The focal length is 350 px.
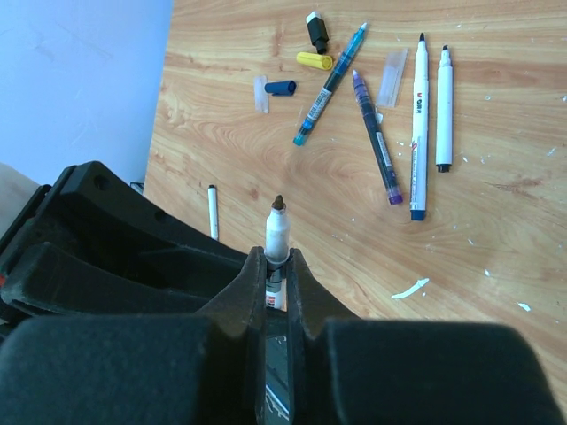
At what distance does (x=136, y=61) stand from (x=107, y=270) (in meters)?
0.60

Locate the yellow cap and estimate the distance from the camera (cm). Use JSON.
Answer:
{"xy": [314, 60], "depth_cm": 31.8}

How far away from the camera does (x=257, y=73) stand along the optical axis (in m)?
0.40

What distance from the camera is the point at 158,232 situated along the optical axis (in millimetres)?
164

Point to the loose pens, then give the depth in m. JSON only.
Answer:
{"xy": [419, 124], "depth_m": 0.243}

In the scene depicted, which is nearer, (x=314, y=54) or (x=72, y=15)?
(x=314, y=54)

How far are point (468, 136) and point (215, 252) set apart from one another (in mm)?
180

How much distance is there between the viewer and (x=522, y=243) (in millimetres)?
202

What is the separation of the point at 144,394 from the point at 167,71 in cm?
65.3

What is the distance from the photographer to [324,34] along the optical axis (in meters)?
0.32

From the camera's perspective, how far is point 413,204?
0.801 ft

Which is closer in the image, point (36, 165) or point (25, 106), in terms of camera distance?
point (25, 106)

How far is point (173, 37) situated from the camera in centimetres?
58.6

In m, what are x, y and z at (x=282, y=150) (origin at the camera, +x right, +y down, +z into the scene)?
(0.001, -0.064, 0.366)

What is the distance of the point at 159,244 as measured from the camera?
0.537 feet

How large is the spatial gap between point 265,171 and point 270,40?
5.82 inches

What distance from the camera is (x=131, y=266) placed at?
0.555ft

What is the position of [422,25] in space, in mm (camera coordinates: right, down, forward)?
(104, -137, 252)

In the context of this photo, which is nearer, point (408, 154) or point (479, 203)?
point (479, 203)
